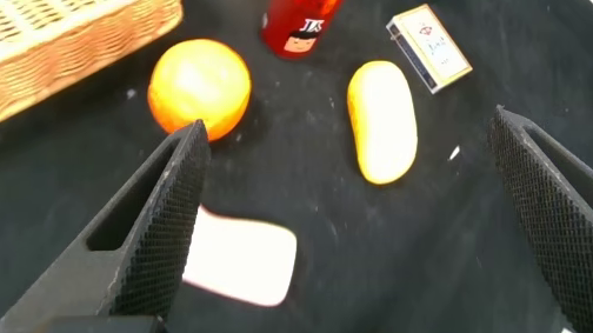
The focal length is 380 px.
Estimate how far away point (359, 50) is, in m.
0.414
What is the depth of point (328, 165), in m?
0.348
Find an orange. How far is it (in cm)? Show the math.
Position in the image: (200, 84)
Endpoints: (152, 78), (248, 98)
Span in the image = √((248 - 152)² + (98 - 78)²) = 98 px
Physical span ≈ 6.7 cm
Depth = focal length × physical span / span in the image = 380 × 6.7 / 98 = 26.0 cm
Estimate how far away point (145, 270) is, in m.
0.079
